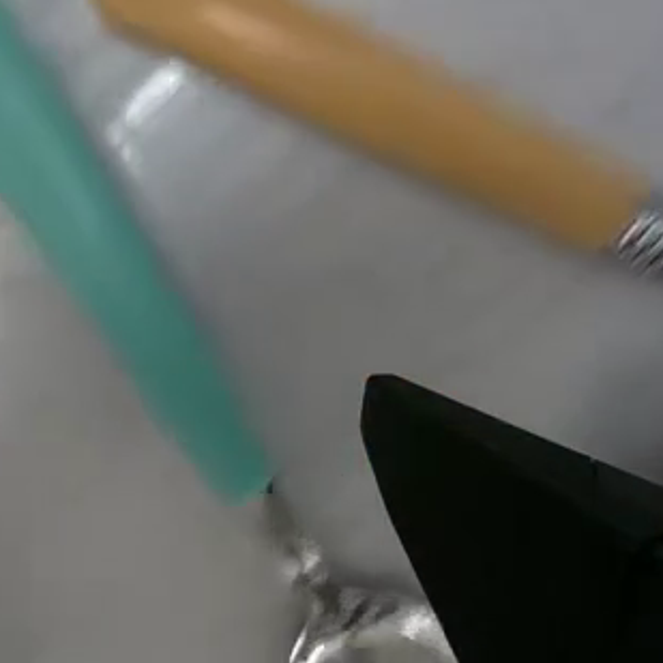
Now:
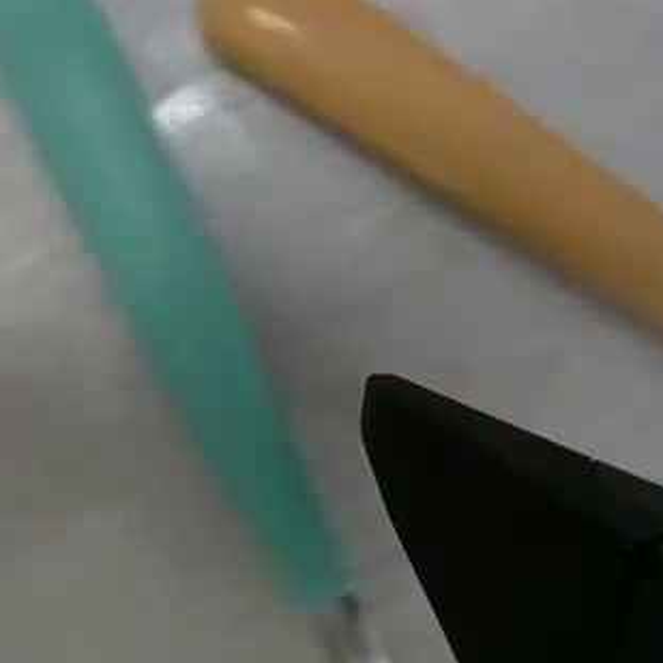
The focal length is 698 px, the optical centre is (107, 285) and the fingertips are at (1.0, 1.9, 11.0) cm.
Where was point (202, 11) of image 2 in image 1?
out of view
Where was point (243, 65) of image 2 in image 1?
[143, 37]
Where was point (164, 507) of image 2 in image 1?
[134, 430]
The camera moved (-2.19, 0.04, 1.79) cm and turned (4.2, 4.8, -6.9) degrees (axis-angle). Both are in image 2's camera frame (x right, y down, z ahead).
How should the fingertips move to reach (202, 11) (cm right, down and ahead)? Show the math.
In image 1: out of view, so can't triangulate
Estimated depth: about 11.3 cm
Right of the camera = (x - centre x) * depth / focal length = (202 - 107) * 11.3 / 698 = 1.5 cm
Down from the camera = (y - centre y) * depth / focal length = (11 - 285) * 11.3 / 698 = -4.4 cm
From the fingertips = (right, down, depth) - fingertips = (1.5, -4.4, 11.3) - (1.0, 1.9, 11.0) = (0.5, -6.3, 0.3) cm
Would the fingertips close on that exact spot? no
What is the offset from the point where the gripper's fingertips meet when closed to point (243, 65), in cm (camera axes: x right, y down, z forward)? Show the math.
In image 1: (143, 37)
Lens distortion: small
With the camera's turn undone = (143, 37) rotated by (-4.2, -4.8, 6.9) degrees = (110, 96)
Shift in x = 110 - 243 = -133 px
Pixels from centre = 110 - 107 = 3 px
Depth = (focal length * move right - pixels from centre * move ahead) / shift = (698 * (-2.19) - 3 * 1.79) / (-133) = (-1528.62 - 5.37) / (-133) = -1533.99 / (-133) = 11.5 cm
Right of the camera = (x - centre x) * depth / focal length = (243 - 107) * 11.5 / 698 = 2.2 cm
Down from the camera = (y - centre y) * depth / focal length = (65 - 285) * 11.5 / 698 = -3.6 cm
From the fingertips = (right, down, depth) - fingertips = (2.2, -3.6, 11.5) - (1.0, 1.9, 11.0) = (1.2, -5.5, 0.5) cm
Would the fingertips close on that exact spot? no
